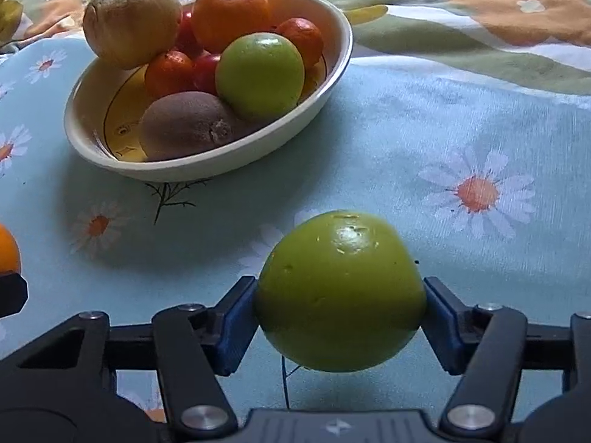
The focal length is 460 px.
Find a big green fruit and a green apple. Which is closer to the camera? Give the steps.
Big green fruit: pixel (341, 291), depth ≈ 11.4 cm
Green apple: pixel (260, 72), depth ≈ 24.2 cm
Comparison: 11.4 < 24.2
Answer: big green fruit
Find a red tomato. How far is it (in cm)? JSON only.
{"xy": [169, 74], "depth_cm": 28.5}
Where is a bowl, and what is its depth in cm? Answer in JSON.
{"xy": [108, 101], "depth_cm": 30.5}
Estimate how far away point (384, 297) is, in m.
0.115
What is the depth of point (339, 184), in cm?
24.2
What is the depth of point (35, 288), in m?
0.217
